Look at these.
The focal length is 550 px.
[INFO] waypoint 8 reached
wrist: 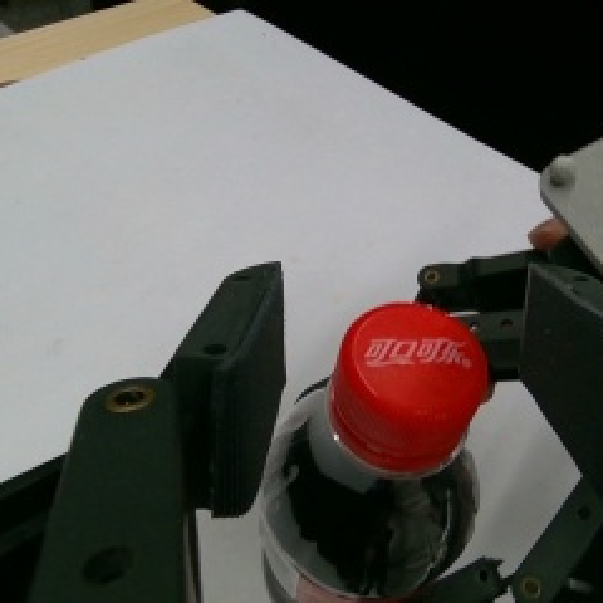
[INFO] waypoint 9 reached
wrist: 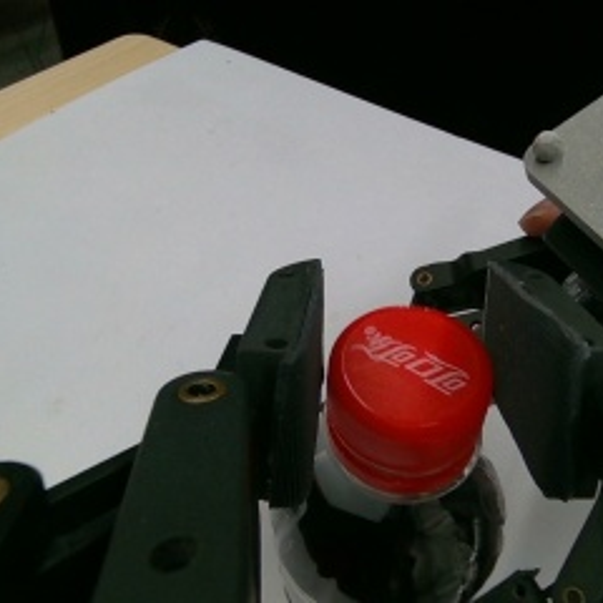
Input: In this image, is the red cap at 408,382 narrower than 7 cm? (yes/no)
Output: Yes
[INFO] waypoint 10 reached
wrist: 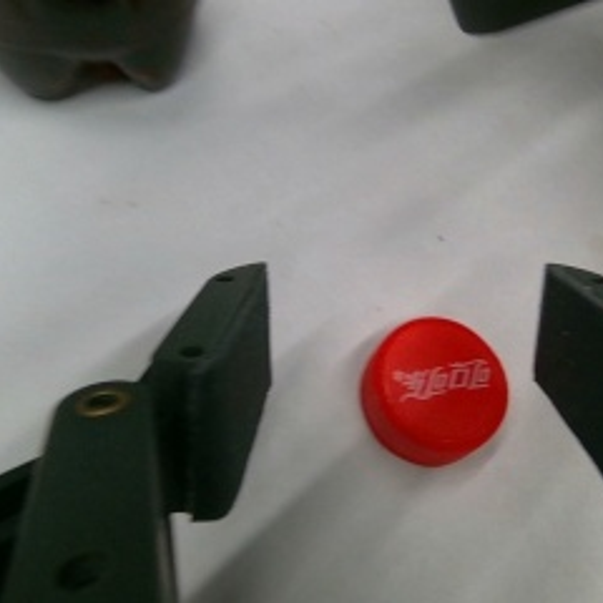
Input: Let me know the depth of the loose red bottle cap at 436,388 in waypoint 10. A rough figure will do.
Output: About 11 cm
